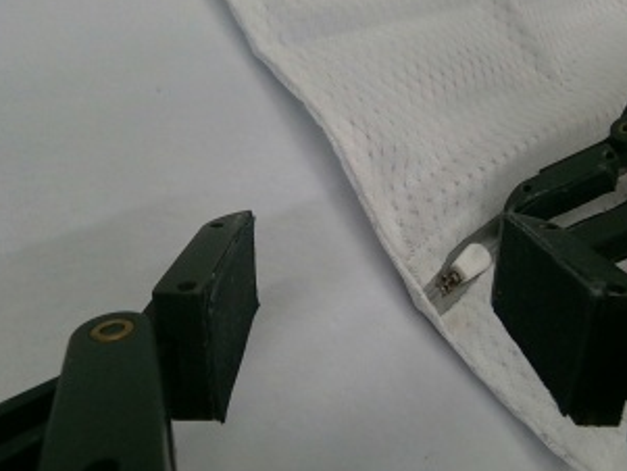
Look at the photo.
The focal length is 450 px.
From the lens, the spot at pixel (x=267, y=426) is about 5.1 in away.
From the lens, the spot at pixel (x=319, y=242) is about 6.2 in away.
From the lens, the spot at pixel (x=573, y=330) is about 2.9 in away.
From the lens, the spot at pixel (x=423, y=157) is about 7.1 in away.
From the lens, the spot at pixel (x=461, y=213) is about 6.9 in away.
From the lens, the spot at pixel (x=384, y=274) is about 6.3 in away.
